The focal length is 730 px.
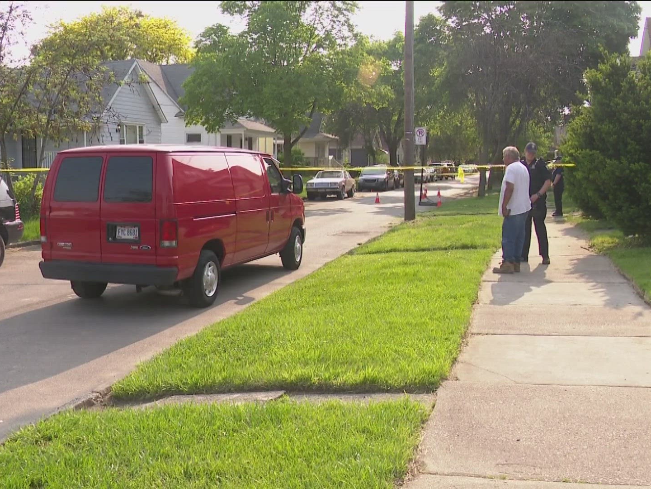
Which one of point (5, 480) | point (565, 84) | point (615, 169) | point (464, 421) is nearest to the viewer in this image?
point (5, 480)

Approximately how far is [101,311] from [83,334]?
120 centimetres

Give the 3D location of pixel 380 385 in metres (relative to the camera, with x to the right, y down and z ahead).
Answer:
(0.39, 0.99, 5.19)

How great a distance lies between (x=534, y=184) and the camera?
35.9 ft

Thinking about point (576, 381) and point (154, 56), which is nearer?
point (576, 381)

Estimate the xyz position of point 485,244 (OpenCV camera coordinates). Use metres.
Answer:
(2.79, 0.00, 12.92)

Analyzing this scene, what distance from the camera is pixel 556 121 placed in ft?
107

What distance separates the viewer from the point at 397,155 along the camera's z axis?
75479 mm

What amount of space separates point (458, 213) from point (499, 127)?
37.1 ft

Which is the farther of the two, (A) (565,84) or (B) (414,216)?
(A) (565,84)

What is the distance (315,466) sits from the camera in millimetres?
3766

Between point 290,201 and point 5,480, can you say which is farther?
point 290,201

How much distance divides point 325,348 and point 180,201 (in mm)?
3088

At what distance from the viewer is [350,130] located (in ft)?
197

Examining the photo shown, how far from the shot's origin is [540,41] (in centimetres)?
2693

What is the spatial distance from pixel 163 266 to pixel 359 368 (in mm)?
3418

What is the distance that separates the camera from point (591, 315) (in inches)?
289

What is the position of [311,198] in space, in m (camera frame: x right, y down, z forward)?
(-0.64, -2.11, 33.84)

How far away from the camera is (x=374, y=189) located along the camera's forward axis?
41809mm

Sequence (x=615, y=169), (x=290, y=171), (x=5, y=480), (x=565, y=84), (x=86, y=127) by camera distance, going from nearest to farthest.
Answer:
(x=5, y=480)
(x=615, y=169)
(x=86, y=127)
(x=565, y=84)
(x=290, y=171)

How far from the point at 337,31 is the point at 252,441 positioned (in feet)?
99.1

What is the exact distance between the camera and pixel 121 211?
821 cm

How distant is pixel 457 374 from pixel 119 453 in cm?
259
